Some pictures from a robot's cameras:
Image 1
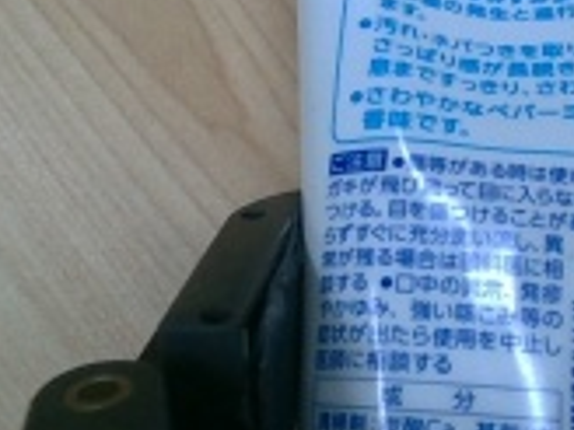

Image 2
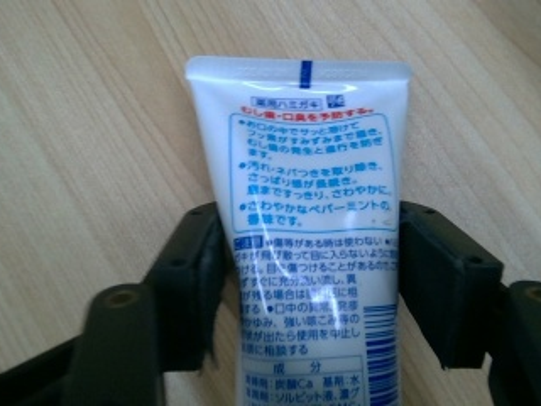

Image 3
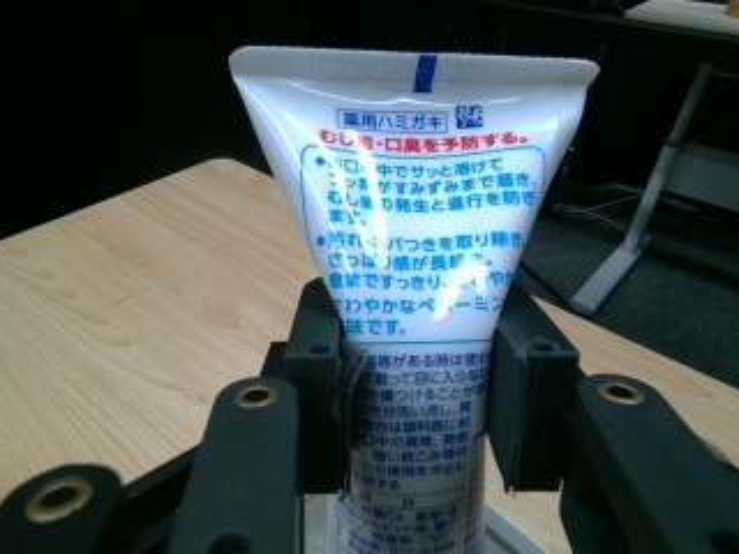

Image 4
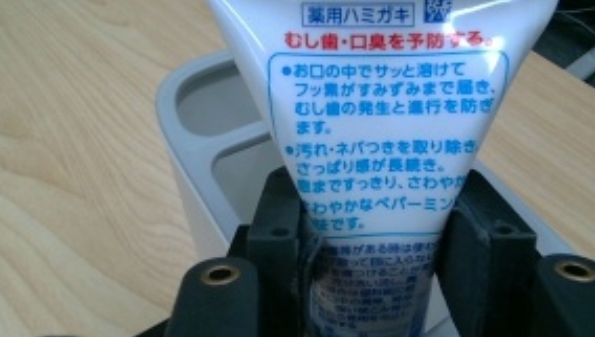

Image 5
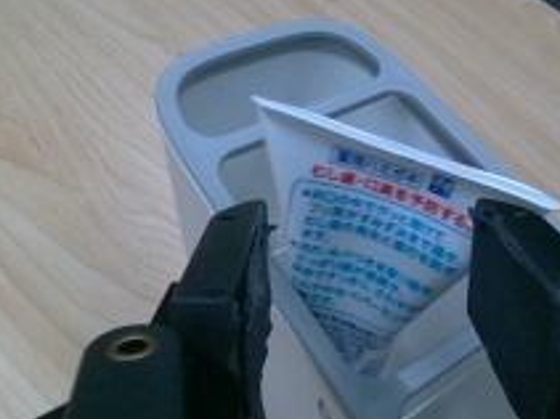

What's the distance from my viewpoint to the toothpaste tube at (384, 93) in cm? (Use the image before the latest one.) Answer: 7.4 centimeters
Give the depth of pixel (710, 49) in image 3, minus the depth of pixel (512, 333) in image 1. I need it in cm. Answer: 73.8 centimeters
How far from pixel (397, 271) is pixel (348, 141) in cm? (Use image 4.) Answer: 2.6 centimeters
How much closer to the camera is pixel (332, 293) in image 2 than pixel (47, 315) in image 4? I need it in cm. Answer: 13.9 centimeters
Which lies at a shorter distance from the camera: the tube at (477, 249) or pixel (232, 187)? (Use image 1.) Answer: the tube at (477, 249)
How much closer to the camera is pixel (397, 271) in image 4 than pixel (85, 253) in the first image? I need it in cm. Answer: 3.6 centimeters
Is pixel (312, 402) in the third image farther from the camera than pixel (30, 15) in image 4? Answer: no
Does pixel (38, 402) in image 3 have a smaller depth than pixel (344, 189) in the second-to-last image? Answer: no
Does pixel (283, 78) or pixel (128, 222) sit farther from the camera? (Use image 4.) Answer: pixel (128, 222)
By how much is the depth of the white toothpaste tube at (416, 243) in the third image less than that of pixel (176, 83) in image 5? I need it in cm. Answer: 9.0 centimeters
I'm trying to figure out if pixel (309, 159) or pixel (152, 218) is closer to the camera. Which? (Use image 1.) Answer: pixel (309, 159)
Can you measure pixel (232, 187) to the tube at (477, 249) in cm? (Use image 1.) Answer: 4.8 centimeters
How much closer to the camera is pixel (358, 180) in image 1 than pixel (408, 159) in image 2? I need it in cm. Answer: 3.0 centimeters
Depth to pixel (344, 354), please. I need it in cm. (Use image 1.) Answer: 7.8 centimeters
